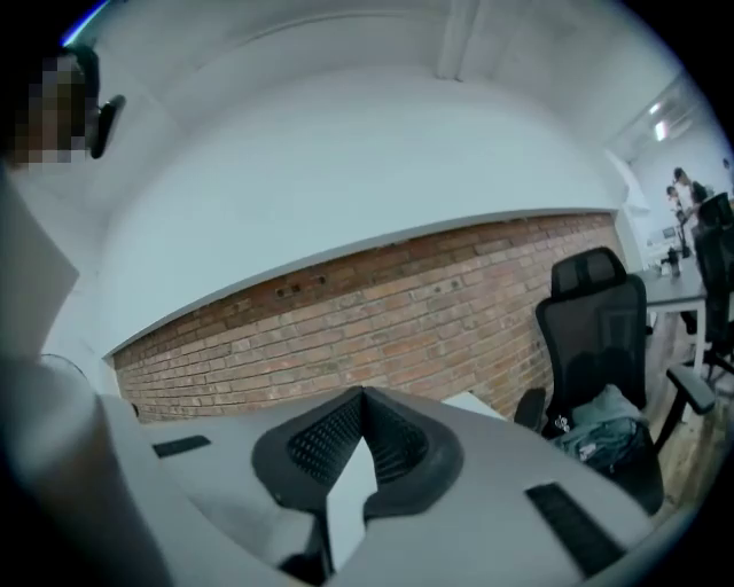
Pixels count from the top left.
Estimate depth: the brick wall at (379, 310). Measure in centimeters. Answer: 67.2 cm.
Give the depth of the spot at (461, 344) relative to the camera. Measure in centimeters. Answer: 64.6 cm.
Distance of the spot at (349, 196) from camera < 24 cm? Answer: No.
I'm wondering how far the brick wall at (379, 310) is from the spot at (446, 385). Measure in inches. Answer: 16.4 in.
